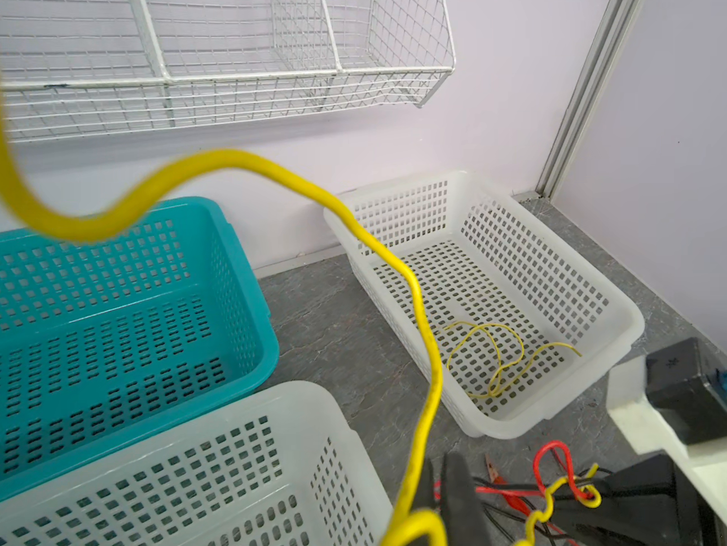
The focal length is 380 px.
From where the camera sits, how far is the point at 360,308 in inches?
20.72

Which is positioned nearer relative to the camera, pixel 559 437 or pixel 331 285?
pixel 559 437

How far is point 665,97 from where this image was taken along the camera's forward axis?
52.4 centimetres

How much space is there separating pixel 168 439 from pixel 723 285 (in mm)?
737

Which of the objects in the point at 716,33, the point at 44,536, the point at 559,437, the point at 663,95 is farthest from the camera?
the point at 663,95

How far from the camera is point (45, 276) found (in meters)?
0.463

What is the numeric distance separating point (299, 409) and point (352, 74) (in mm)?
253

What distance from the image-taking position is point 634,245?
2.056ft

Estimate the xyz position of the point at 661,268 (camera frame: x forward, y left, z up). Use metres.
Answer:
(0.593, -0.527, 0.007)

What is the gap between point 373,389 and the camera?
44.7cm

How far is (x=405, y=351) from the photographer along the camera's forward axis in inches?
18.92

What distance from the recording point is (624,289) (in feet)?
1.871

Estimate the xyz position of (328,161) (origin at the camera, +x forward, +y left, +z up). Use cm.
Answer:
(53.8, 4.3, 14.4)

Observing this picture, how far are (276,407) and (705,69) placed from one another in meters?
0.693

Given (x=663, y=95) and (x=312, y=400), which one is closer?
(x=312, y=400)

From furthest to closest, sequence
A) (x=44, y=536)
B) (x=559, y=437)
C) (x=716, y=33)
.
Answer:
(x=716, y=33) > (x=559, y=437) > (x=44, y=536)

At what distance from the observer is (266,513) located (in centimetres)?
36.2

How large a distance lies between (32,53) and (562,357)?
0.609 meters

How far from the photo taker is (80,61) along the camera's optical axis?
37.7 centimetres

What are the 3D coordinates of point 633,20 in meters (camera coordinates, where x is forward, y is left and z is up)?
(0.538, -0.434, 0.381)

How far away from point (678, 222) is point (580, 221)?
0.617 feet

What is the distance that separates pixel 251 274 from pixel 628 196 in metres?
0.638
